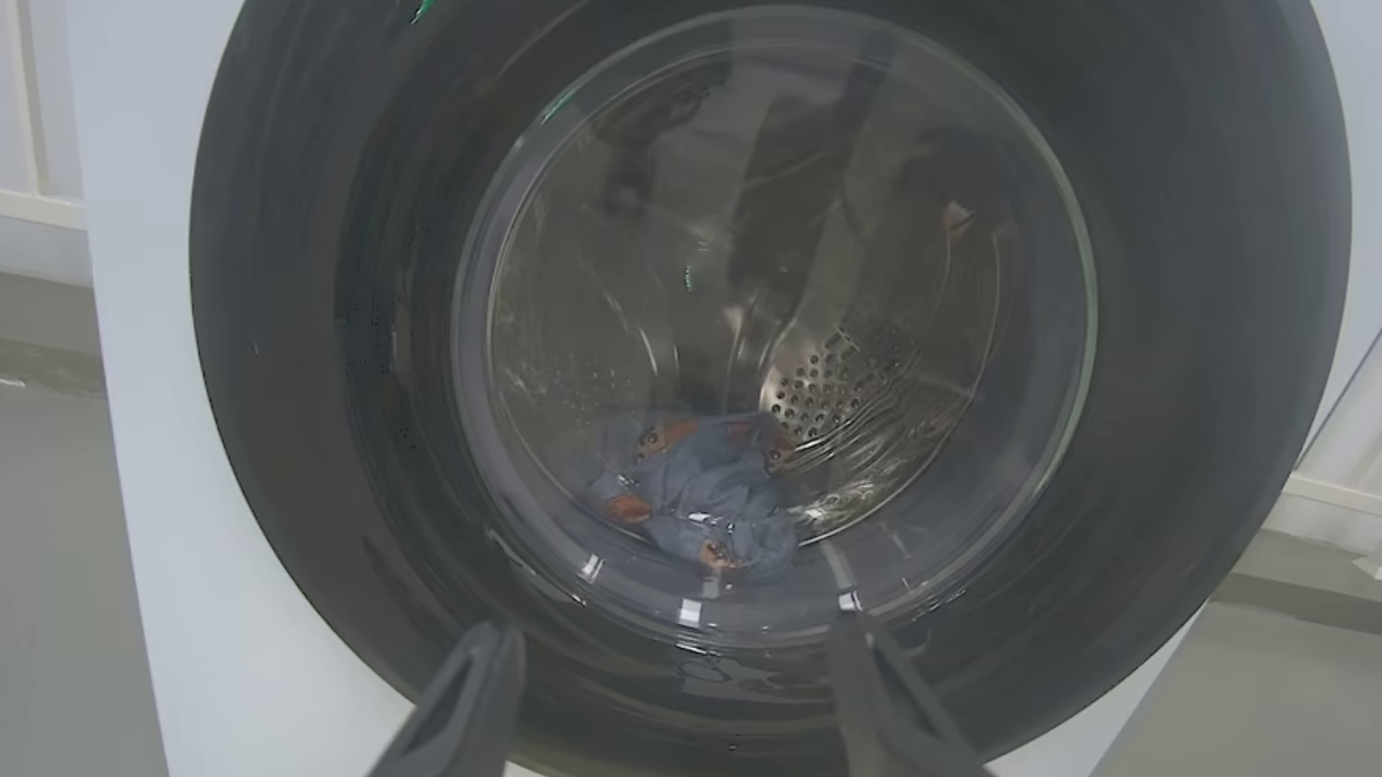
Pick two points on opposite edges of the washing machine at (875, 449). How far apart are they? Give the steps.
Real size ≈ 52.6 cm
Edge pixels: (117, 449), (1299, 449)
Size in the image = 1299 − 117 = 1182 px
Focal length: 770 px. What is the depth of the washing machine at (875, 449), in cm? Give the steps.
Depth = focal length × real size ÷ size in the image = 770 × 52.6 ÷ 1182 = 34.3 cm
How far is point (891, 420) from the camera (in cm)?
41.2
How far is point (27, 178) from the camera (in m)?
0.884
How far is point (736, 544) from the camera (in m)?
0.449
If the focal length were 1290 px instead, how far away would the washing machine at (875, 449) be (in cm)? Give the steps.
Depth = focal length × real size ÷ size in the image = 1290 × 52.6 ÷ 1182 = 57.4 cm
